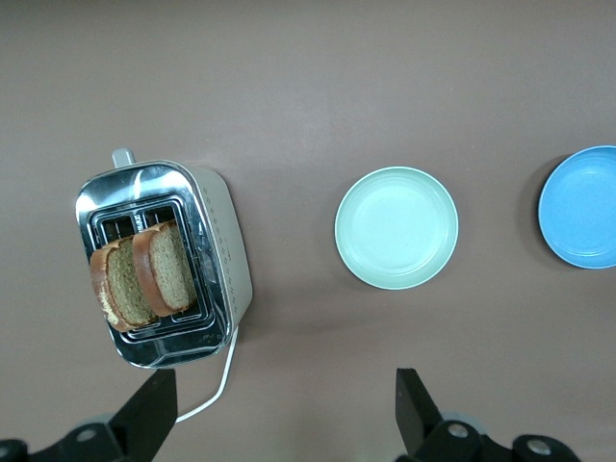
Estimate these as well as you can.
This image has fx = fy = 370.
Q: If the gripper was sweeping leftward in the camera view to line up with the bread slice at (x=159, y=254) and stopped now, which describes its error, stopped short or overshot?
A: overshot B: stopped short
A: B: stopped short
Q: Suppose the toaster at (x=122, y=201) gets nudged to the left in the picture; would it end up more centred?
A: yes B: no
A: B: no
